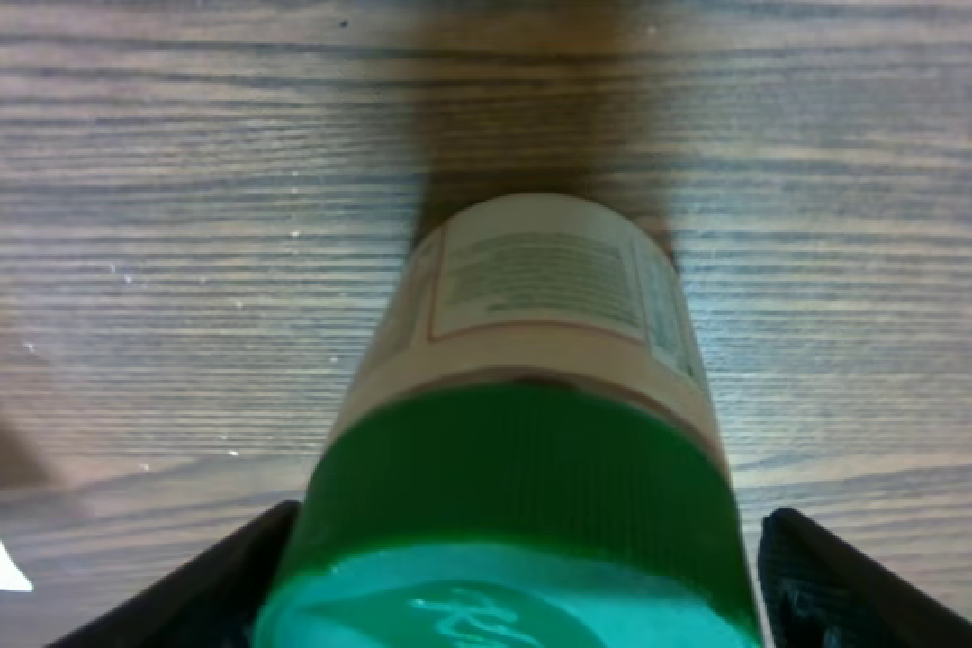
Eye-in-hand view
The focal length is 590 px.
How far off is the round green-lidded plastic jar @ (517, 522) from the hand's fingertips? I estimate 3.8 centimeters.
